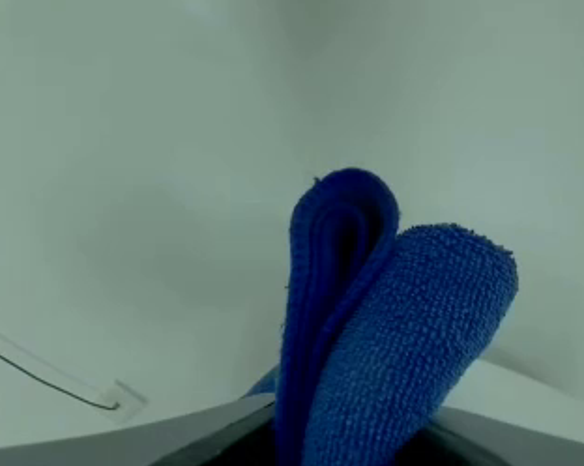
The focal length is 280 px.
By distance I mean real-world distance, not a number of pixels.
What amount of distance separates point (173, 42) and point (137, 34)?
7.6cm

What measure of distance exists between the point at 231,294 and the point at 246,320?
6.3 centimetres

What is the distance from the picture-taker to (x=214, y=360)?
24.07 inches

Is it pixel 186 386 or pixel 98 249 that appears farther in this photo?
pixel 186 386

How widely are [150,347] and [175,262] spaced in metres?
0.205

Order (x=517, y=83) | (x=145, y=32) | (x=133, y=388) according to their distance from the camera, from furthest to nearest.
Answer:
(x=133, y=388) > (x=145, y=32) > (x=517, y=83)

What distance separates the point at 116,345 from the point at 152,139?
41.5cm

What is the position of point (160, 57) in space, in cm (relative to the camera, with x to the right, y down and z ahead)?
(-23.3, -30.4, 44.3)

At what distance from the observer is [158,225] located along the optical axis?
524 millimetres

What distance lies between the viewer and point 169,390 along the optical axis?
1.971 feet

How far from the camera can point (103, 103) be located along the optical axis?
44.4 cm

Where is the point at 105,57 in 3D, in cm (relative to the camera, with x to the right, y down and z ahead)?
(-33.0, -30.8, 42.3)

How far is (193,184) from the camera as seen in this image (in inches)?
19.55

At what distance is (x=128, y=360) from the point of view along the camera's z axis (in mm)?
547

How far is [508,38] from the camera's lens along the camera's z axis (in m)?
0.165

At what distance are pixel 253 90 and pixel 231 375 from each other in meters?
0.592

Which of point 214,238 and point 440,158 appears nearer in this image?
point 440,158

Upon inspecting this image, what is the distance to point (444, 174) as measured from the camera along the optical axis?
291mm

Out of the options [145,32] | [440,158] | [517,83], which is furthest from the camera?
[145,32]

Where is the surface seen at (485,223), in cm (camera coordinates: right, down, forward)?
(21.9, -1.5, 27.7)

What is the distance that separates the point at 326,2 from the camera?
274 mm

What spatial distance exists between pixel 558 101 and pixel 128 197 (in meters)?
0.613

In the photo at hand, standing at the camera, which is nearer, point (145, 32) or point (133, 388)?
point (145, 32)
